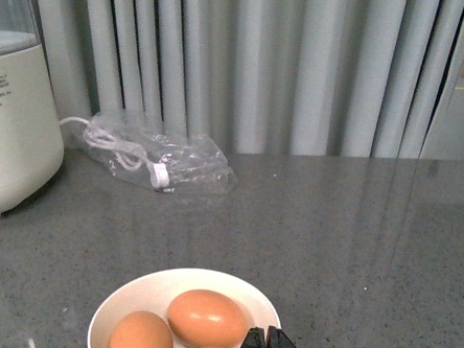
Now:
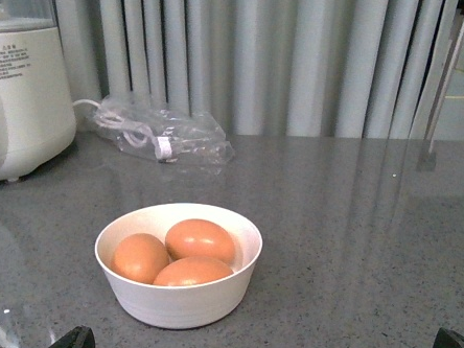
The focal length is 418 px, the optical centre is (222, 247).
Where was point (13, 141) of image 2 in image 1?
out of view
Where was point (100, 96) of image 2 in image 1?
[90, 113]
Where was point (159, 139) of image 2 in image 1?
[155, 167]
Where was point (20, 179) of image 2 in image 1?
[2, 215]
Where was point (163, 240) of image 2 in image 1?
[165, 317]
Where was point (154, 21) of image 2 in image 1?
[147, 33]
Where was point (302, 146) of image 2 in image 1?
[307, 169]
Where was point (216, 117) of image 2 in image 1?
[216, 135]
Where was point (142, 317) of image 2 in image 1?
out of view
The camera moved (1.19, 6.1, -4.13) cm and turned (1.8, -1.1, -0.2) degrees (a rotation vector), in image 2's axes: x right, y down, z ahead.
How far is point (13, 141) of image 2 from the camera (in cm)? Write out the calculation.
Match in image 1: out of view, so can't triangulate
Estimated depth ≈ 46.2 cm
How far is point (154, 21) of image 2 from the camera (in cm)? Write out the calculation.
Match in image 1: (147, 33)
Lens distortion: small
Without the rotation = (147, 33) rotated by (-1.8, 1.1, 0.2) degrees = (157, 50)
Disparity in y = 50 - 21 = 29 px
Pixels from centre = 50 - 247 = -197 px
Depth = (focal length × move down - pixels from centre × move ahead) / disparity = (418 × 6.1 - (-197) × (-4.13)) / 29 = (2549.8 - 813.61) / 29 = 1736.19 / 29 = 59.9 cm
